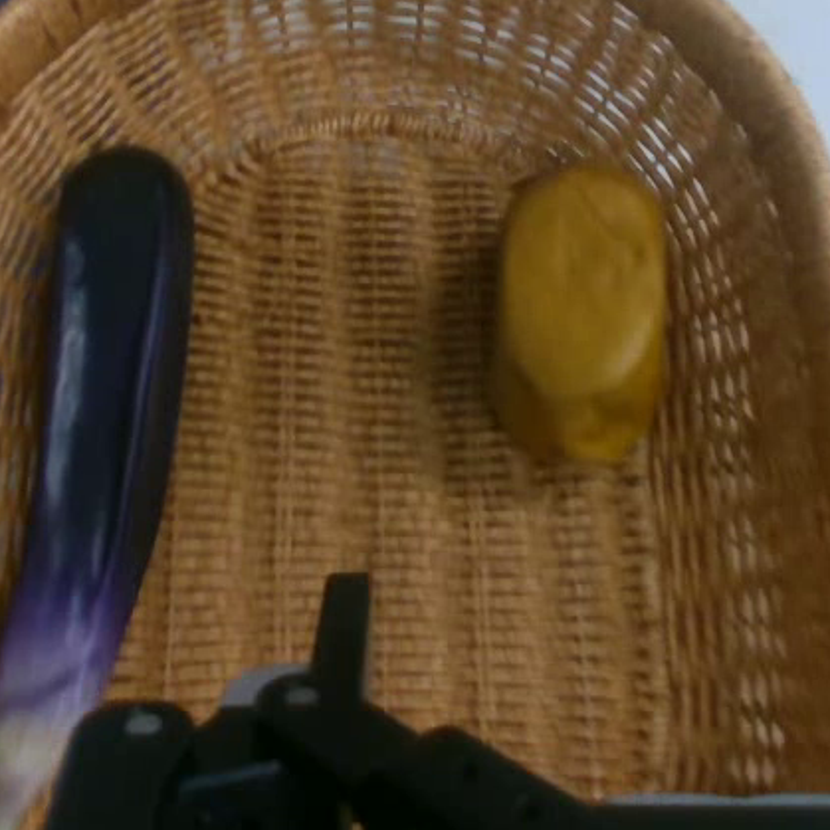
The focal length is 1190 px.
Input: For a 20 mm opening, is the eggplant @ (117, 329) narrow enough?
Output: No
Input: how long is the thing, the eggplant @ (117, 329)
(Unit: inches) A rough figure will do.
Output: Approximately 7 in
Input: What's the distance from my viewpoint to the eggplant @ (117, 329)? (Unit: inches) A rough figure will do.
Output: Approximately 14 in
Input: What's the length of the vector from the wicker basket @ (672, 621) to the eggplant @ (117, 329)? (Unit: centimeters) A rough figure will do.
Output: Approximately 18 cm
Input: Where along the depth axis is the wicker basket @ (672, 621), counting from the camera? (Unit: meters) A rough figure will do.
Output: Approximately 0.35 m
